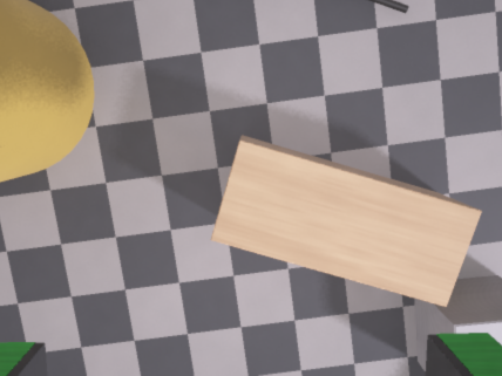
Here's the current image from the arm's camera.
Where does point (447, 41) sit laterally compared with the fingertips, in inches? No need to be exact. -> 4 in to the right
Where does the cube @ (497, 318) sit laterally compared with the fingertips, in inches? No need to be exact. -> 4 in to the right
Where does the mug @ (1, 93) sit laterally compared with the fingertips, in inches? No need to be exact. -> 3 in to the left
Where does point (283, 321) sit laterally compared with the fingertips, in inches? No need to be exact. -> 1 in to the right
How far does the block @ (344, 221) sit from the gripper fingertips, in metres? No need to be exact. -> 0.08 m
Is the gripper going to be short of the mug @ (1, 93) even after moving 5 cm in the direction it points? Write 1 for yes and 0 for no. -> 0
